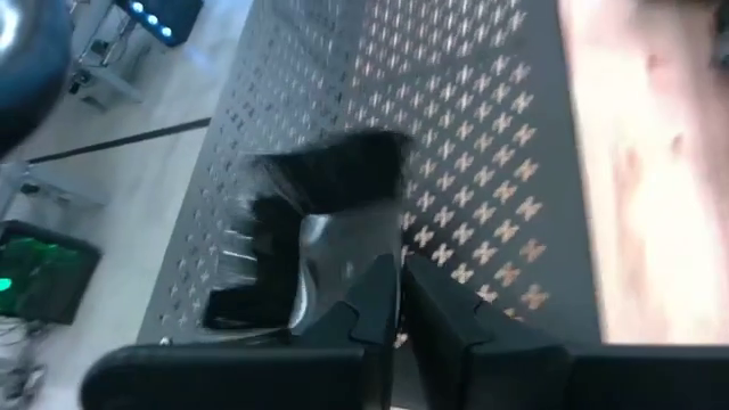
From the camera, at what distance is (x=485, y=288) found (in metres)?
0.129

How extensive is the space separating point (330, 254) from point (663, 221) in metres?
0.225

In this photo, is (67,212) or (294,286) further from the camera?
(67,212)

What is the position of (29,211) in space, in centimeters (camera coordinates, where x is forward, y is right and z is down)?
(259.4, -240.1, 1.8)

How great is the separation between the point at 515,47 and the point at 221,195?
179 millimetres

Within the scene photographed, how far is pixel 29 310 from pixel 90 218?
0.693 meters

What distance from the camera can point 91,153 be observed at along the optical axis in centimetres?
287.1

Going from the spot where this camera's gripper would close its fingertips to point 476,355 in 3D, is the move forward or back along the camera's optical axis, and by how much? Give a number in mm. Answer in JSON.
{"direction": "back", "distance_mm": 54}

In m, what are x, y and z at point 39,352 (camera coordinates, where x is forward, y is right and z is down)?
(2.046, -1.834, 0.805)

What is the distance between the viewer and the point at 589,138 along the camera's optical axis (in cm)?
28.6

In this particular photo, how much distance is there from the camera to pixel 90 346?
184.0cm

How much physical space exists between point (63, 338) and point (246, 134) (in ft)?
8.102

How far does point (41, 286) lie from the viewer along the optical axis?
1.956m

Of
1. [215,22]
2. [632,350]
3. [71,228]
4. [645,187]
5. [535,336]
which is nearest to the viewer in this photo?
[632,350]

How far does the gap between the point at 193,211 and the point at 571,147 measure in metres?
0.211

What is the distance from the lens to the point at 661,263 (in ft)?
0.764

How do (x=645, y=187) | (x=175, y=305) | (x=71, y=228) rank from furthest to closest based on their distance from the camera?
(x=71, y=228)
(x=645, y=187)
(x=175, y=305)

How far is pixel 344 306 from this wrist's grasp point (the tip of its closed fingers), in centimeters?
4.0

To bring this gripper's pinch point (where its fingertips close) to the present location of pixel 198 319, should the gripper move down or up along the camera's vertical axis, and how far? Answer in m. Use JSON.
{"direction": "down", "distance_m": 0.039}

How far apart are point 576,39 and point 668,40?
66mm

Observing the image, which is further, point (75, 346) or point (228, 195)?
point (75, 346)

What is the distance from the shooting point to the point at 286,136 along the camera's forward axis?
220mm

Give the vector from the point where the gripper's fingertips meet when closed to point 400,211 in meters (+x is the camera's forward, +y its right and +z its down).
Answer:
(0.050, 0.004, -0.018)

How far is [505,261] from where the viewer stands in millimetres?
130

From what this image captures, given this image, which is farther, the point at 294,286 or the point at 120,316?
the point at 120,316

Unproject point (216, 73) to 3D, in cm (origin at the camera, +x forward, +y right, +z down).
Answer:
(249.2, -101.7, -91.9)

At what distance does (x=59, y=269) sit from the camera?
2.007 meters
